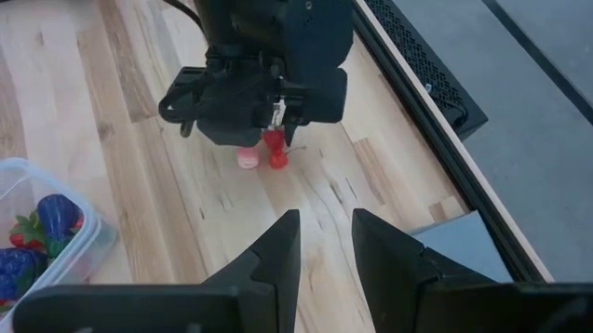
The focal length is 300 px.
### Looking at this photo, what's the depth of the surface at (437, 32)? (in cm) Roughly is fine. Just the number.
163

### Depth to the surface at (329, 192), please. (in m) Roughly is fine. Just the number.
0.38

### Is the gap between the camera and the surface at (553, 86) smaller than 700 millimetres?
Nope

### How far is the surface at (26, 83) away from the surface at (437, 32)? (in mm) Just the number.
1769

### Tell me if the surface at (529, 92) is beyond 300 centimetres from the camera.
Nope

